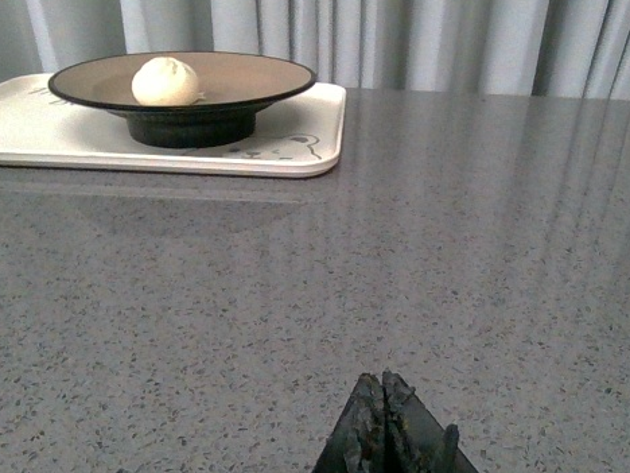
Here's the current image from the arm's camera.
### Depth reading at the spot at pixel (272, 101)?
About 41.3 cm.

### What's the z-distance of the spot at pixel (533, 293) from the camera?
Approximately 27.0 cm.

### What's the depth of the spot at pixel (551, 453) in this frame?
It's about 18.0 cm away.

